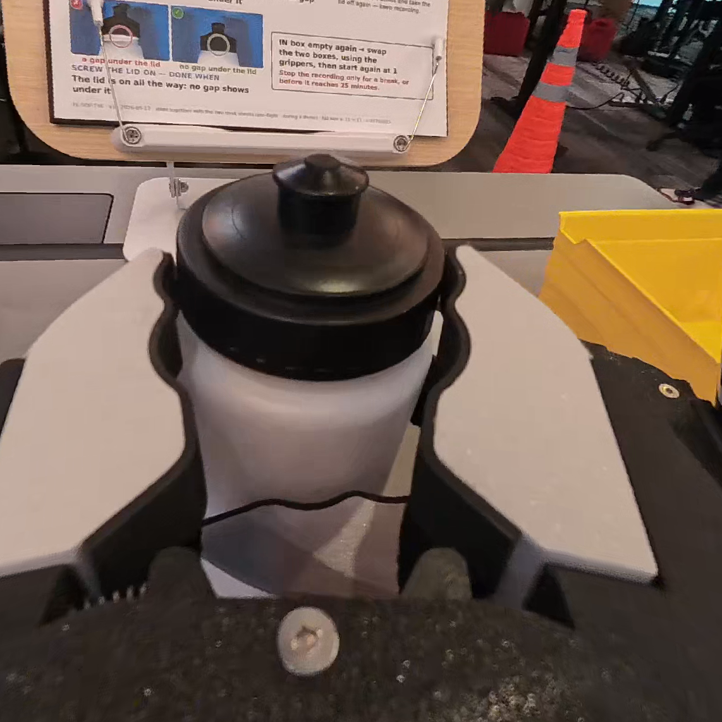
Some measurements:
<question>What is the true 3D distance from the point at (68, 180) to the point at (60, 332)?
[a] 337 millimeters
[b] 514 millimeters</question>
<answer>[b]</answer>
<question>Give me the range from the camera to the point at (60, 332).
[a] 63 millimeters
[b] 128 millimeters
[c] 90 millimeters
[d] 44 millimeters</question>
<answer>[c]</answer>
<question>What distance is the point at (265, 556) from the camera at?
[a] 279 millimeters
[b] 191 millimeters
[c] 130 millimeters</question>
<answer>[c]</answer>
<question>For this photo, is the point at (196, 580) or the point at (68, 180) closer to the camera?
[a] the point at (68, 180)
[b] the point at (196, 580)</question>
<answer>[b]</answer>
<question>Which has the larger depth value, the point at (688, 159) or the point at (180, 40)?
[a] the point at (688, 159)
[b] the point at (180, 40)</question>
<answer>[a]</answer>
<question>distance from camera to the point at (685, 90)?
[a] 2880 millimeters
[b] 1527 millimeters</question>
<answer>[a]</answer>
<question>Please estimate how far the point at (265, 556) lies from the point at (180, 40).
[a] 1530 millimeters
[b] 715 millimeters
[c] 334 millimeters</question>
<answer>[c]</answer>
